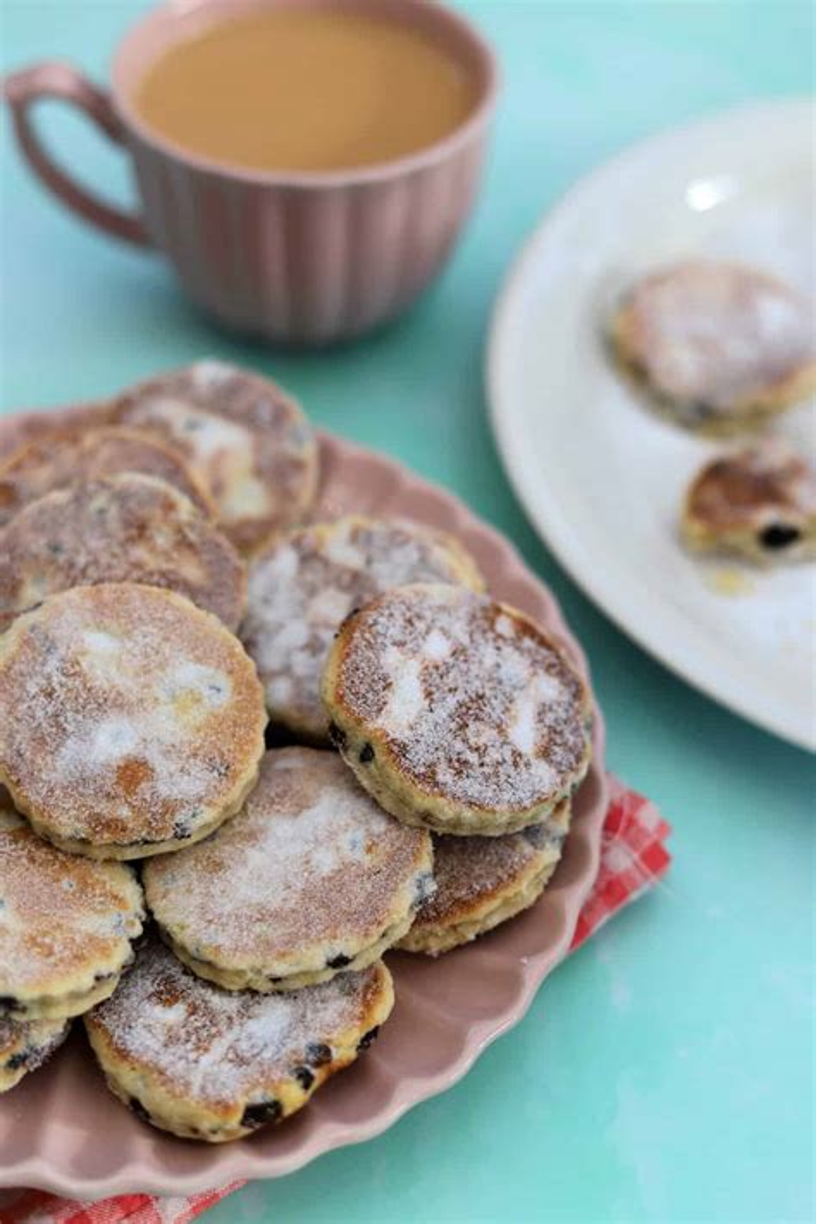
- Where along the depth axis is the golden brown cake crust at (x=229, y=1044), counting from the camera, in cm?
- It's roughly 44.6 centimeters from the lens.
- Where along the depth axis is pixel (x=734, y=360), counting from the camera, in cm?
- It's roughly 63.1 centimeters from the lens.
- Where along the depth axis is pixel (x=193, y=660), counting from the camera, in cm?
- It's roughly 48.0 centimeters from the lens.
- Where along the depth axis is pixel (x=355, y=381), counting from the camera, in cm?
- It's roughly 66.8 centimeters from the lens.
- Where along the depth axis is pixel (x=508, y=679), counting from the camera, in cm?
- It's roughly 49.0 centimeters from the lens.
